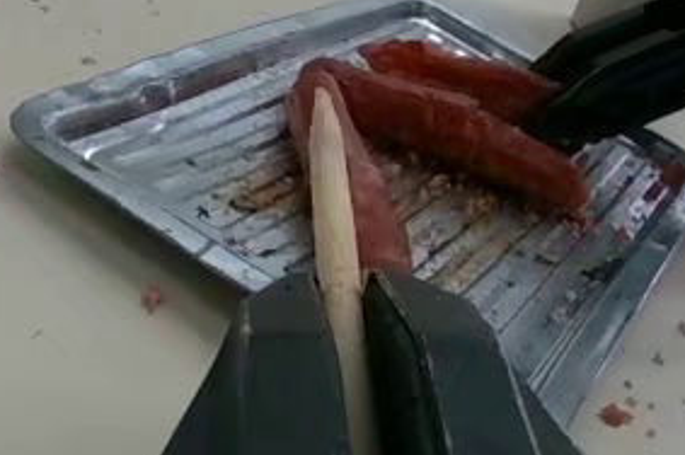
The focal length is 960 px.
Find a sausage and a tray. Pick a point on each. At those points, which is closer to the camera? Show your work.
Sausage: pixel (499, 85), depth ≈ 30.4 cm
Tray: pixel (175, 134), depth ≈ 24.6 cm
Comparison: 24.6 < 30.4
Closer to the camera: tray
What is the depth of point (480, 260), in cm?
24.9
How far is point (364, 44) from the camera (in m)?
0.323
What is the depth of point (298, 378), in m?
0.073
